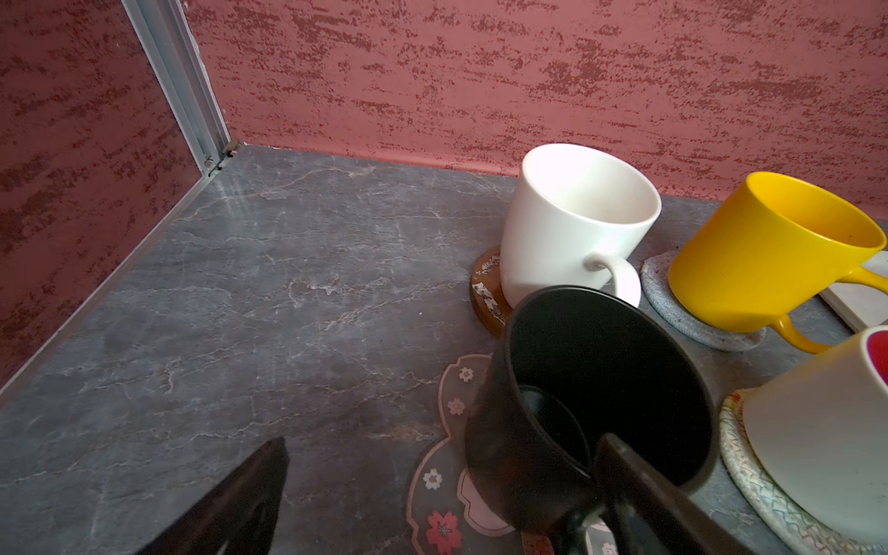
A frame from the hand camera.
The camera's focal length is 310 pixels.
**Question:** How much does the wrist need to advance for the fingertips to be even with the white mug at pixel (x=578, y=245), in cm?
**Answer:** Around 9.7 centimeters

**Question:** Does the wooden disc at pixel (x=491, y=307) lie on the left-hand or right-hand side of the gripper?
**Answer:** Right

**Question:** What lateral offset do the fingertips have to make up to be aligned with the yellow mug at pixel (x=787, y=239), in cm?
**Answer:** Right by 22.7 centimeters

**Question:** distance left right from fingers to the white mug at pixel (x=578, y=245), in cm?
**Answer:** Right by 7.7 centimeters

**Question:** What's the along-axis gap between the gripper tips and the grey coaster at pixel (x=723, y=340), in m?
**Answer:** Around 0.147 meters

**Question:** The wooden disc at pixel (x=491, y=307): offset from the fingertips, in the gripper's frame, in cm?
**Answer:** Right by 4.3 centimeters, then down by 4.5 centimeters, then forward by 15.0 centimeters

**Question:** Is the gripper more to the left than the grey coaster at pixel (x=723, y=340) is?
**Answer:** Yes

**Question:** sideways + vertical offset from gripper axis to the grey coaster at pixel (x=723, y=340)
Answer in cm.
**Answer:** Right by 24.0 centimeters, then down by 7.5 centimeters

